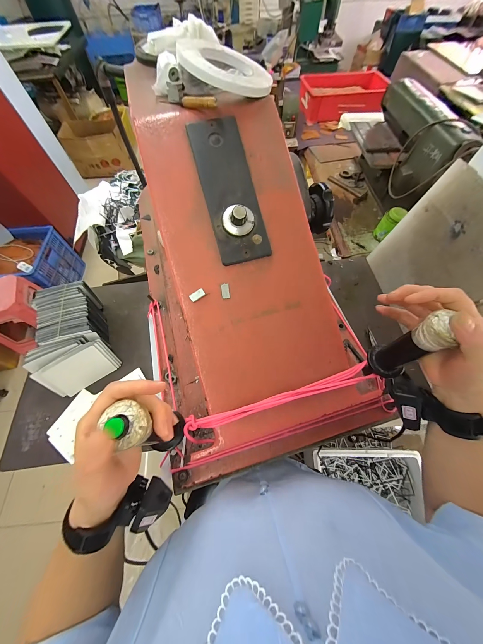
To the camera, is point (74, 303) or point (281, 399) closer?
point (281, 399)

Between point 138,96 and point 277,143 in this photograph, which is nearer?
point 277,143

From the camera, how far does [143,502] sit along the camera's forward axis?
0.23m

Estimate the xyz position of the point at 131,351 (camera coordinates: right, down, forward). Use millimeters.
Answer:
(-267, 71, 532)

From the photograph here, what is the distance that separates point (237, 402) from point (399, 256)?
2.514 feet

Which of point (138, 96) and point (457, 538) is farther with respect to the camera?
point (138, 96)

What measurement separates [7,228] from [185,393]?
217.7 cm

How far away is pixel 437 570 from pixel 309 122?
200.1 centimetres

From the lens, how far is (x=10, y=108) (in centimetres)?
141.2

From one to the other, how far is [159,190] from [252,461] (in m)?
0.41

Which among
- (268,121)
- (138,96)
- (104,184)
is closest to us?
(268,121)

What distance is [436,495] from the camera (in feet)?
1.00

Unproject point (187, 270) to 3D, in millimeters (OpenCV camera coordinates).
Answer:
(-73, -69, 297)

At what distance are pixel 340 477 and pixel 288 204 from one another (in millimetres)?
1254

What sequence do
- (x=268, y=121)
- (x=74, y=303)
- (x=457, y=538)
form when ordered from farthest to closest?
(x=74, y=303) > (x=268, y=121) > (x=457, y=538)

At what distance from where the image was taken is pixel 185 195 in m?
0.30

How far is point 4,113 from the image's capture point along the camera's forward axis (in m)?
1.37

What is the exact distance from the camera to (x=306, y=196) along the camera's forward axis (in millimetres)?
344

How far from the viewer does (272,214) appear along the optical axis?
311 millimetres

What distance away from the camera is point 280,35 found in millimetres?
1780

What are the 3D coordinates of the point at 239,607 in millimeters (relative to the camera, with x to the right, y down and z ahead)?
(-2, 214, 166)

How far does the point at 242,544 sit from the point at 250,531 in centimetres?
1.3

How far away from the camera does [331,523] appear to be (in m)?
0.22
